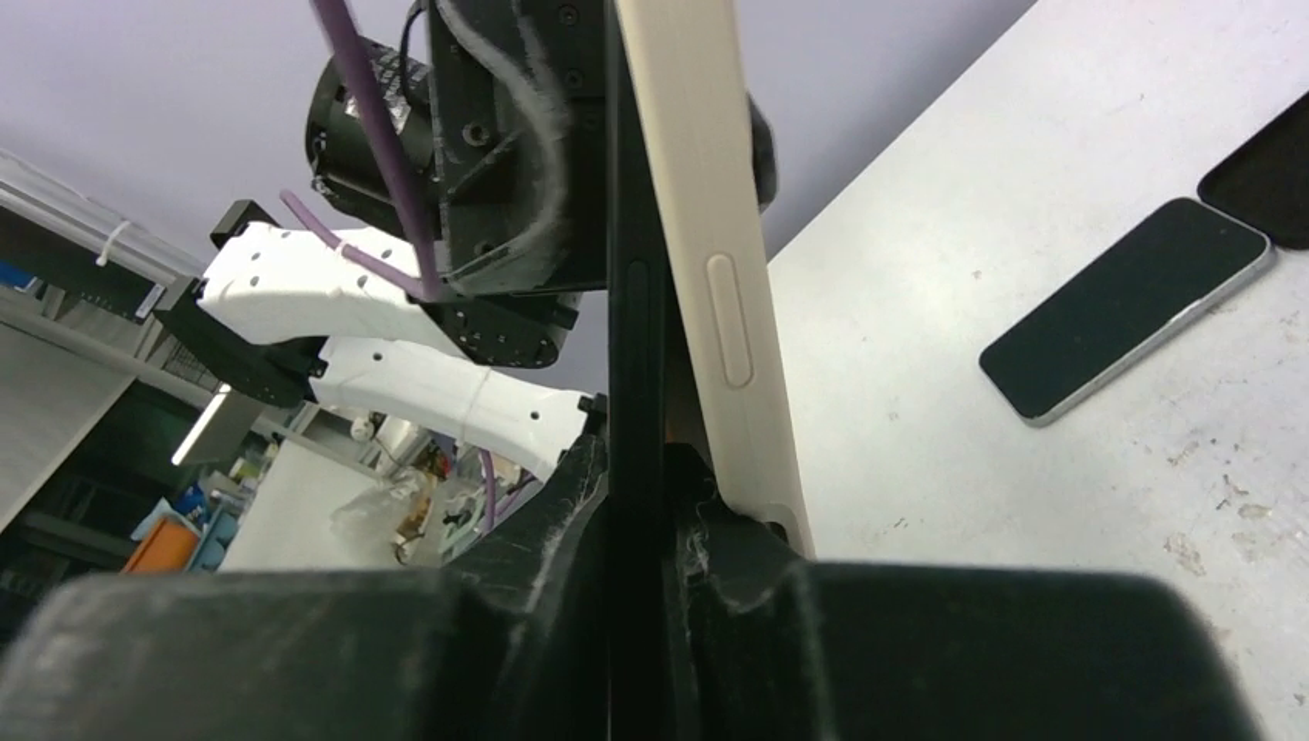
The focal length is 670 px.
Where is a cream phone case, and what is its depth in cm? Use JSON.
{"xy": [703, 232], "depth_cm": 9.1}
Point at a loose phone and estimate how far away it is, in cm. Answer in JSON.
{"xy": [1127, 311], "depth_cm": 37.5}
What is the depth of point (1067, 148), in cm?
47.9
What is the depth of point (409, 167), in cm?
24.5
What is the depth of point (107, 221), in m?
0.676
